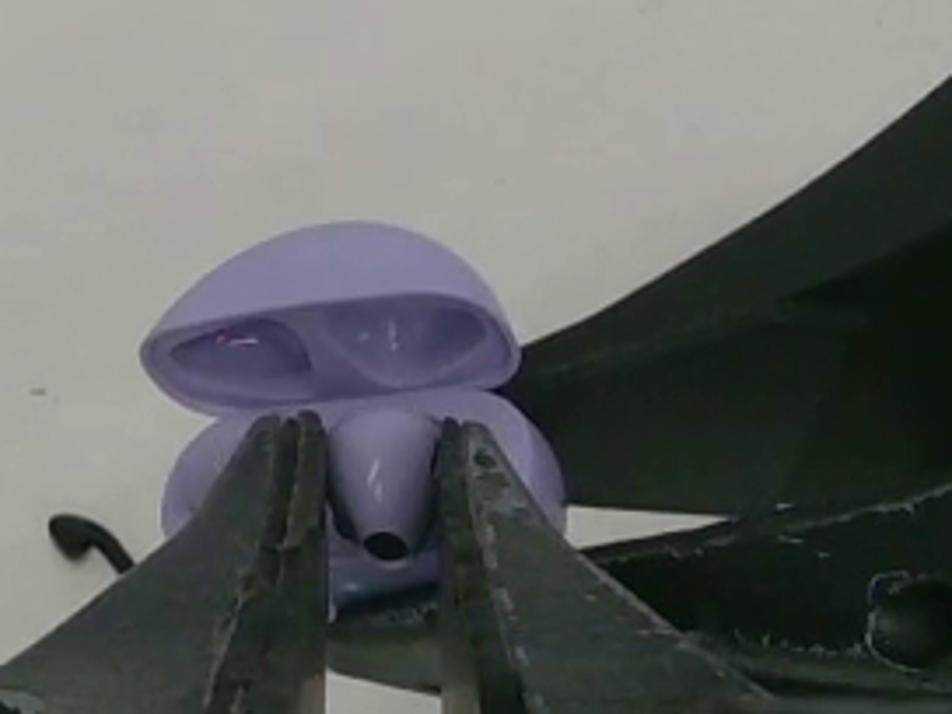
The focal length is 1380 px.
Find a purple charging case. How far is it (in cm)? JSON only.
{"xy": [358, 323], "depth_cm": 16.0}
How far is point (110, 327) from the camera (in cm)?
46.5
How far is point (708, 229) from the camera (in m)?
0.445
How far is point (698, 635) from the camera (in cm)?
13.5
